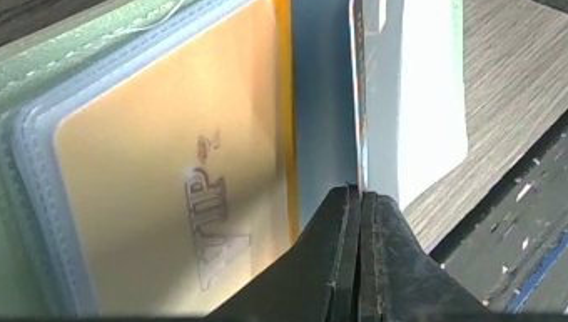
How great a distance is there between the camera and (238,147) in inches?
4.83

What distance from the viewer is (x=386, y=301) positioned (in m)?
0.087

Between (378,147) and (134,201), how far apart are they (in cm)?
6.2

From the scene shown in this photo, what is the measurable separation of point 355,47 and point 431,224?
12.3 centimetres

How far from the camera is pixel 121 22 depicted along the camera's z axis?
10.4cm

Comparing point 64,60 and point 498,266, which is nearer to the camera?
point 64,60

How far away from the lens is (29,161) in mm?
96

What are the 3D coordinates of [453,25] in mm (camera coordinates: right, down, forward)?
(49, -39, 203)

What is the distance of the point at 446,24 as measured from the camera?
19.8 cm

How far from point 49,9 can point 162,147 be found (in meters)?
0.037

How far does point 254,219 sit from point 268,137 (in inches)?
0.59

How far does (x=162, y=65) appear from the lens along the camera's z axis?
106mm

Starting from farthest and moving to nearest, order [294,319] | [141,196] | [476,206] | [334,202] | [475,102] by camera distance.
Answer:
[476,206]
[475,102]
[334,202]
[141,196]
[294,319]

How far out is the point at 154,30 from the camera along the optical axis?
0.352 ft

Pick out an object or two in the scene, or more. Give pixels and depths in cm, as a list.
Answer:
- orange card [162, 172]: 11.1 cm

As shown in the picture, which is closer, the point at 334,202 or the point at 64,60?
the point at 64,60

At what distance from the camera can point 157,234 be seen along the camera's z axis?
0.375ft

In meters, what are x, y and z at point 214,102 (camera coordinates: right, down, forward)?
(-0.011, -0.009, 0.115)
